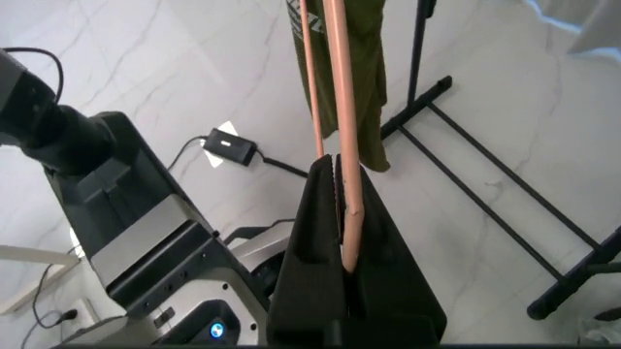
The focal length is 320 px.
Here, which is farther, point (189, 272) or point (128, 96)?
point (128, 96)

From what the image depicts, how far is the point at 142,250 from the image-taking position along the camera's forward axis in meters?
0.419

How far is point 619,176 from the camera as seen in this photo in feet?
3.192

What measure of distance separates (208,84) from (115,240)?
1.142 metres

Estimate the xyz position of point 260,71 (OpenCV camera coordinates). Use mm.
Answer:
(-215, -468, 1414)

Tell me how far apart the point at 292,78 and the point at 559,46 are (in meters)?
1.033

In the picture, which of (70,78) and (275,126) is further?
(70,78)

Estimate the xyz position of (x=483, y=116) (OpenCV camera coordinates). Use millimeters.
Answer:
(638, -212, 1135)

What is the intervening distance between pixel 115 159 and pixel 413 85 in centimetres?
87.5

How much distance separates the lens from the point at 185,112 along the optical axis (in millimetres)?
1409

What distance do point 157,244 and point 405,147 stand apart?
3.112 feet

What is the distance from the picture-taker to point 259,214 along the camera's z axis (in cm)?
119.7

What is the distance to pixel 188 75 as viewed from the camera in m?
1.474

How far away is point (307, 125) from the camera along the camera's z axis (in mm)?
1276

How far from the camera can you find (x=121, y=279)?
0.412 meters

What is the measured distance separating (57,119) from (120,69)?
139.4 centimetres

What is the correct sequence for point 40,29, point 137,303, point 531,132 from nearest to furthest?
point 137,303
point 531,132
point 40,29

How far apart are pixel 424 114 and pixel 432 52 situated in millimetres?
290

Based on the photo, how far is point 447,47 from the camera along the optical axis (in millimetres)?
1264

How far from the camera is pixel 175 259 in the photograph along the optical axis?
1.398 feet

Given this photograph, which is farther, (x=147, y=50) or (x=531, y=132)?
(x=147, y=50)

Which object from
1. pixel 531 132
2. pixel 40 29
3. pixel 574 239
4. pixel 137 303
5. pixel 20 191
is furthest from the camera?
pixel 40 29

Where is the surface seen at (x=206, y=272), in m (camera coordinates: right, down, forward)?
(-0.136, 0.130, 0.417)
